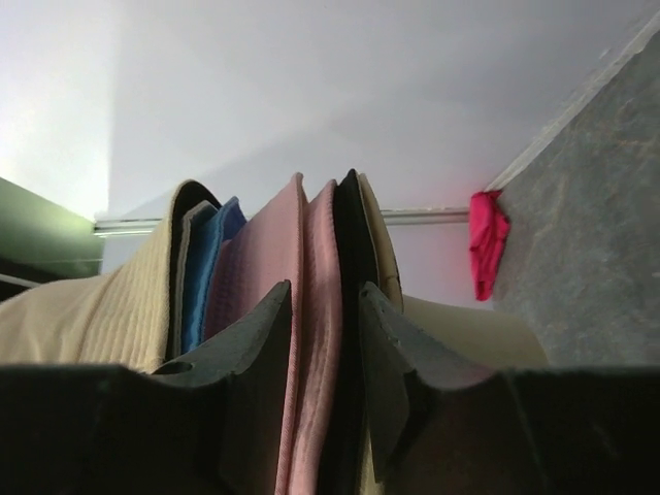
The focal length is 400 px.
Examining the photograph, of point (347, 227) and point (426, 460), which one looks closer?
point (426, 460)

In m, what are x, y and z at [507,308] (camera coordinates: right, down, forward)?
(0.339, 0.114, 0.765)

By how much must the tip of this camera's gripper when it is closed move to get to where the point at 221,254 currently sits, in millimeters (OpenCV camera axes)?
(-53, -14, 55)

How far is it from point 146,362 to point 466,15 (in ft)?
1.284

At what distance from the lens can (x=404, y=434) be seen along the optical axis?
0.063 meters

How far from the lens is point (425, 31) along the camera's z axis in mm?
388

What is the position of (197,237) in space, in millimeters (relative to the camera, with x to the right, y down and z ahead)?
(-66, -6, 200)

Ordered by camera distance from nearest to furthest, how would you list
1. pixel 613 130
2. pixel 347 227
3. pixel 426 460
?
pixel 426 460
pixel 347 227
pixel 613 130

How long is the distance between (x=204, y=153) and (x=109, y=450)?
65.6 centimetres

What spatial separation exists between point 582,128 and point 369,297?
0.515 m

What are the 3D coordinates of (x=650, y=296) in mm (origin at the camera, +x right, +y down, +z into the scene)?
(323, 48, 402)

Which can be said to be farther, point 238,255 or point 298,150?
point 298,150

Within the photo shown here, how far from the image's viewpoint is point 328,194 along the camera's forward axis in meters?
0.179

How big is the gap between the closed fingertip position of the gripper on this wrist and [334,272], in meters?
0.009

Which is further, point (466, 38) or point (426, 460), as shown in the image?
point (466, 38)

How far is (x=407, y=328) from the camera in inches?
3.90

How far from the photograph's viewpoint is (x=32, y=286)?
2041 mm

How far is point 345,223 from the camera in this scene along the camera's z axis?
171mm

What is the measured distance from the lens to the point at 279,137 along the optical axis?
589mm

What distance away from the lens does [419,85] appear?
469 mm

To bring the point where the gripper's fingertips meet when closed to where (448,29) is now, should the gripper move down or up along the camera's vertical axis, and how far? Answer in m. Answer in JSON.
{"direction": "up", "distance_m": 0.229}

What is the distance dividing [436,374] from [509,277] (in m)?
0.758

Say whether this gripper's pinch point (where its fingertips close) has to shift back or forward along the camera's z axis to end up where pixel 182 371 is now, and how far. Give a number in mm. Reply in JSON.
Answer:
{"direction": "back", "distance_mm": 79}

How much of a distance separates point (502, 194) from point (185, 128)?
578mm

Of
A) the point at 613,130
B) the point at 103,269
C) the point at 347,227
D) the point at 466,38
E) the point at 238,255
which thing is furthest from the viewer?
the point at 103,269

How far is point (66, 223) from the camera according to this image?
5.228ft

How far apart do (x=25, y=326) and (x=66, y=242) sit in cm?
187.5
